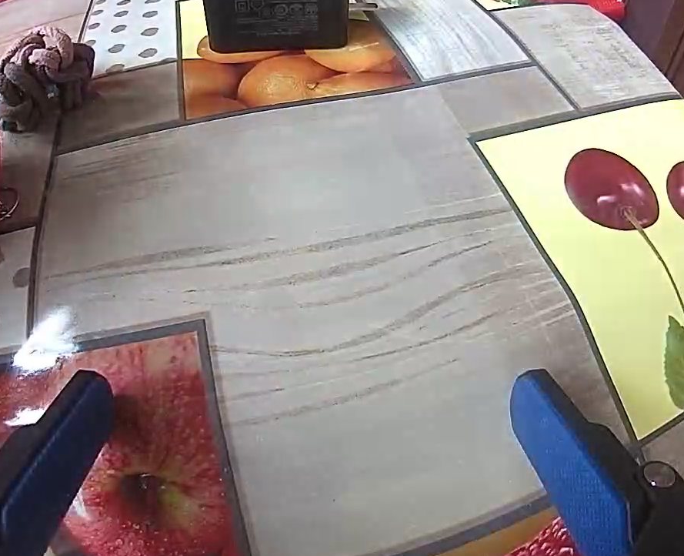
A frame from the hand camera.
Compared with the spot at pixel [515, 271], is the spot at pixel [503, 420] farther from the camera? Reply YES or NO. NO
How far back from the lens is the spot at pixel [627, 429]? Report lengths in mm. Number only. 108
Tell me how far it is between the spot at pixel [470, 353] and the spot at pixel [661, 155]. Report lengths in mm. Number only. 126
